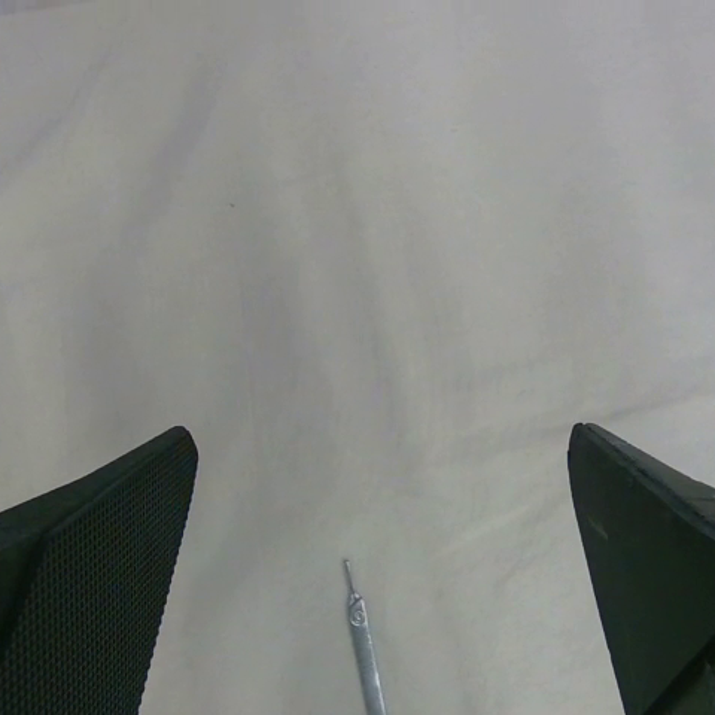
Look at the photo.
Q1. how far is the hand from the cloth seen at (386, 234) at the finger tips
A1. 0.229 meters.

